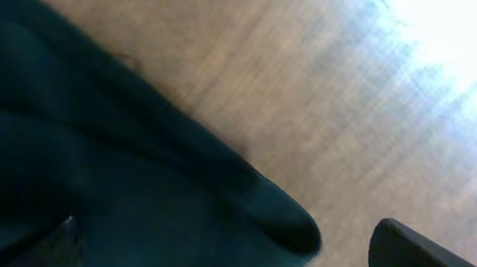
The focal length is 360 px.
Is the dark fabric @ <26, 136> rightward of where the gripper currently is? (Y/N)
N.
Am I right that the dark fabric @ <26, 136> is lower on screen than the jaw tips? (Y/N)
N.
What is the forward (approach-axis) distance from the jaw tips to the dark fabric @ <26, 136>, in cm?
3.2
